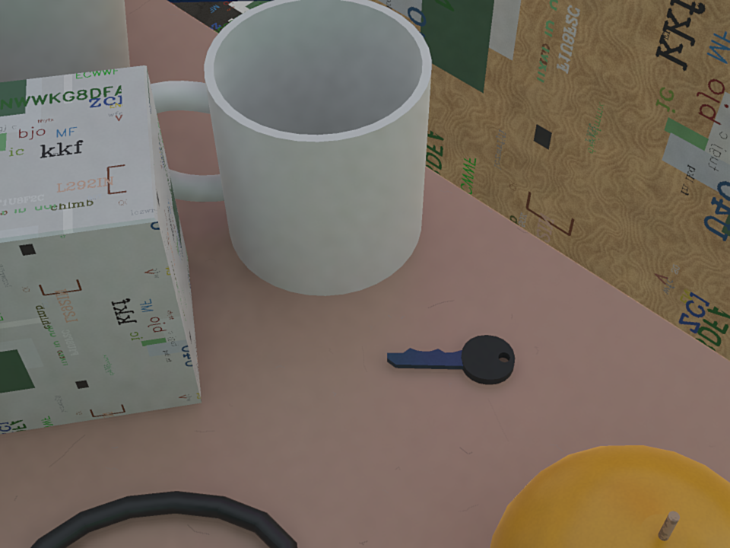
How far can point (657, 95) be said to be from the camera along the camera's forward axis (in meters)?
0.733

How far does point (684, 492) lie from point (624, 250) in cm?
63.6

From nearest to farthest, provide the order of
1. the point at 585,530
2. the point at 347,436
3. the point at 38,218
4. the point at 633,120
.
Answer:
the point at 585,530, the point at 38,218, the point at 347,436, the point at 633,120

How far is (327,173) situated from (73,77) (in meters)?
0.081

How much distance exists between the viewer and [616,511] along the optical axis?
23.8 cm

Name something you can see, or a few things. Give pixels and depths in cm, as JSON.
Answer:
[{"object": "mug", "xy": [314, 183], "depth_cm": 31.9}]

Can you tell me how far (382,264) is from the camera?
0.361 m

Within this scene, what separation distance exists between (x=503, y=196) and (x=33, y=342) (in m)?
0.680

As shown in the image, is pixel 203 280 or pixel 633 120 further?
pixel 633 120

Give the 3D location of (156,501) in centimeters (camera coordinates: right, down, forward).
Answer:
(-6.3, 6.9, 30.6)

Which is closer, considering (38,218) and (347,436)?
(38,218)

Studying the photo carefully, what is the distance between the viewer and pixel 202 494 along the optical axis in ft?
1.013

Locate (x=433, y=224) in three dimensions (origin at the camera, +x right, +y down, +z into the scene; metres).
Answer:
(0.026, -0.019, 0.385)

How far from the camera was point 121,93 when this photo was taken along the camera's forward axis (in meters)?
0.295

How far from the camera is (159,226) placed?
26.7cm

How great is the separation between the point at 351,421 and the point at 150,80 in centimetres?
19.1

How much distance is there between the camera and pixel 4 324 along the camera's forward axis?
286 millimetres

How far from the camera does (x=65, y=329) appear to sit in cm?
29.3
